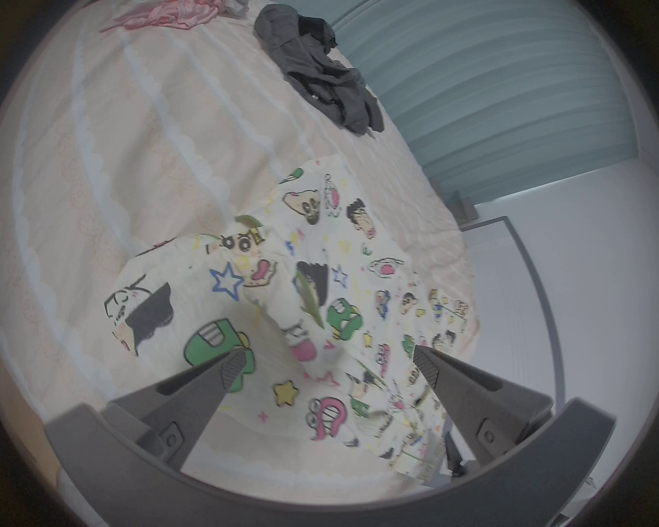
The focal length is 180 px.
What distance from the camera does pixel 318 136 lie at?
0.243m

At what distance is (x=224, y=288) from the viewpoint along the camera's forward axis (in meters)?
0.108

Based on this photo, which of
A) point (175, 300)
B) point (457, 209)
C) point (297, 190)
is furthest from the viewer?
point (457, 209)

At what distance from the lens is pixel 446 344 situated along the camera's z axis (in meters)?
0.377

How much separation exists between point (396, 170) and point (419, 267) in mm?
331

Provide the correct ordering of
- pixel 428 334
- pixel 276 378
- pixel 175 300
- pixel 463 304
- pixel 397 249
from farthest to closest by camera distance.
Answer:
pixel 463 304 > pixel 428 334 > pixel 397 249 > pixel 276 378 > pixel 175 300

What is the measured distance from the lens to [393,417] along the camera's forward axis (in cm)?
19.8

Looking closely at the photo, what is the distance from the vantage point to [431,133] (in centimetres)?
98.1

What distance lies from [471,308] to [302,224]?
1.896 feet

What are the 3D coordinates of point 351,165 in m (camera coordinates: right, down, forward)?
(0.042, -0.177, 0.292)

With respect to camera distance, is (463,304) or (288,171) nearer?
(288,171)

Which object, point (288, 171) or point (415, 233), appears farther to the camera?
point (415, 233)

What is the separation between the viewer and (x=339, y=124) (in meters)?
0.298

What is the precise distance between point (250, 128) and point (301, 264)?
6.48 inches

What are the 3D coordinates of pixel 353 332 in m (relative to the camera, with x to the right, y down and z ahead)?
(0.027, 0.075, 0.186)

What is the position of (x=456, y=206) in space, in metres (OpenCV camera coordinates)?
(1.025, -0.462, 1.192)

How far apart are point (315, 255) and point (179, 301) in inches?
4.58

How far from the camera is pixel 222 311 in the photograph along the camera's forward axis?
0.339 feet

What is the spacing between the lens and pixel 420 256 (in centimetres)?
42.5

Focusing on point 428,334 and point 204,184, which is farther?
point 428,334

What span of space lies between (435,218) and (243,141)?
2.444 ft

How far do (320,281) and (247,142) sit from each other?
0.528 ft

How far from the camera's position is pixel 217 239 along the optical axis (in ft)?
0.356
